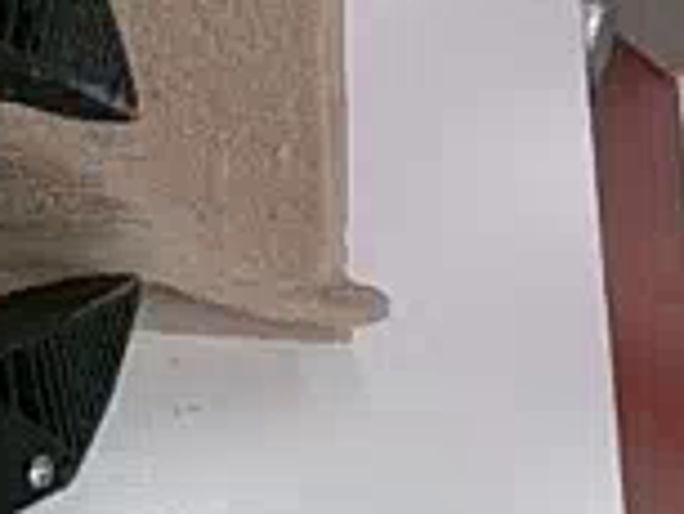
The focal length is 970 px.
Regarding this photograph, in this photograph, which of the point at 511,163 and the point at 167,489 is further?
the point at 511,163

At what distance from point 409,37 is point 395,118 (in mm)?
39

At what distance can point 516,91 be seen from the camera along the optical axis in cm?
44.9

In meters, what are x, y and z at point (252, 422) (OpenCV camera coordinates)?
(-0.025, 0.048, 0.292)

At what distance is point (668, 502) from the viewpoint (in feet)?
8.094

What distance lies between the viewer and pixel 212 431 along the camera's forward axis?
0.281m

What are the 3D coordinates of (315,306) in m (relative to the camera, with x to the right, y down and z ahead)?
(-0.007, 0.015, 0.303)

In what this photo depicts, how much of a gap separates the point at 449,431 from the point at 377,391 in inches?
1.70

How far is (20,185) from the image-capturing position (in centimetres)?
24.3

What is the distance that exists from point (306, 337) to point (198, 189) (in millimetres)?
58

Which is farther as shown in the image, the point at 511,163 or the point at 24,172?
the point at 511,163

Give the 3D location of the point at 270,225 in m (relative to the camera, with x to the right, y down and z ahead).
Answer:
(-0.021, -0.010, 0.304)

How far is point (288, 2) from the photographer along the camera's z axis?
31.9cm

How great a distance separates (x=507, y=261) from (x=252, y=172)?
15.7 cm

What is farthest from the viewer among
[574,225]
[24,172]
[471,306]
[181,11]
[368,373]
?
[574,225]

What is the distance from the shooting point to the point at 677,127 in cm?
292.0

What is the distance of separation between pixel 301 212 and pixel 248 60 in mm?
50

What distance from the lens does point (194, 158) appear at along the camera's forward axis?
0.285m

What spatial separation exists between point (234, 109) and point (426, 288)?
112 millimetres

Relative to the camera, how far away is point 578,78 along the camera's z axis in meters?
0.500

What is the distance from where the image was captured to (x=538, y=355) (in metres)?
0.426

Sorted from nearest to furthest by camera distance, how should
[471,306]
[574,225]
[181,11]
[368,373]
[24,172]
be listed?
[24,172] < [181,11] < [368,373] < [471,306] < [574,225]

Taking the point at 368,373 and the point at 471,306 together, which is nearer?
the point at 368,373
